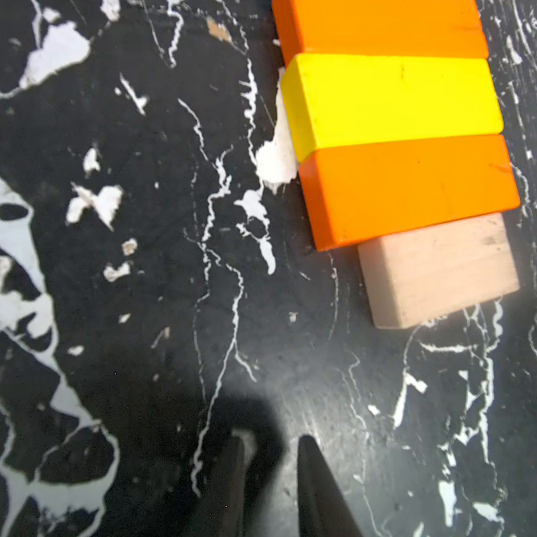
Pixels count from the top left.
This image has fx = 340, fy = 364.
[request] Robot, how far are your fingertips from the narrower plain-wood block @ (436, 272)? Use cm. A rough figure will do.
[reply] about 8 centimetres
